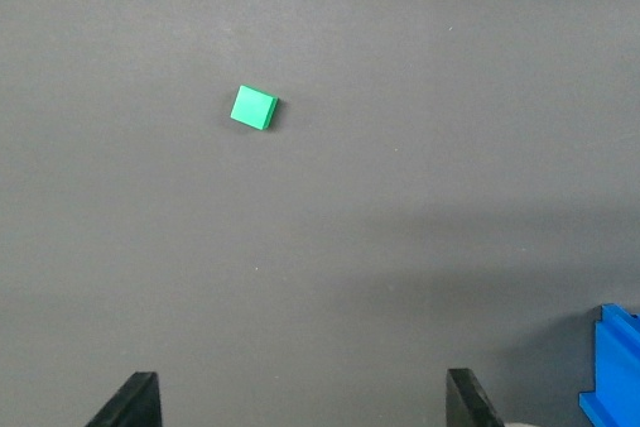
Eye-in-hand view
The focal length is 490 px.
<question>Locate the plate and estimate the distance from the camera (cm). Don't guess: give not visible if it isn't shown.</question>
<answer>not visible</answer>
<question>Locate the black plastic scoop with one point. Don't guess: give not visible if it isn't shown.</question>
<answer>not visible</answer>
<question>Is a green cube in the frame?</question>
<answer>yes</answer>
